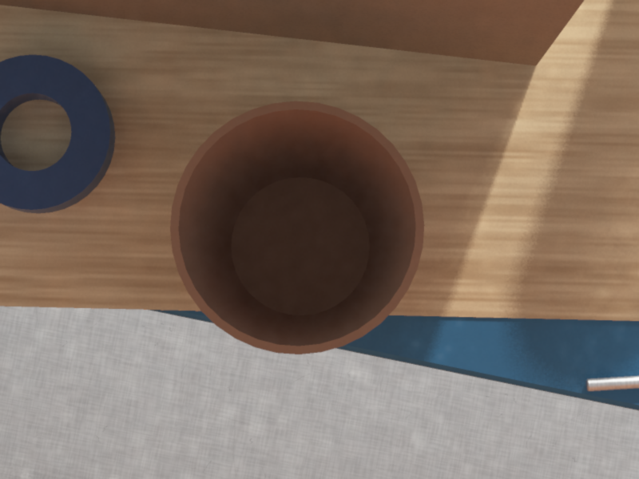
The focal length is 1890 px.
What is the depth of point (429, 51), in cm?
78.6
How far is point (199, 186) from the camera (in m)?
0.69
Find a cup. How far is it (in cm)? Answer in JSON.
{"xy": [297, 227], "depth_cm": 78.3}
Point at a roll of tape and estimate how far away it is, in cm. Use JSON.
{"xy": [84, 141], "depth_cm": 77.0}
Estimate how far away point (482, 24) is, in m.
0.71
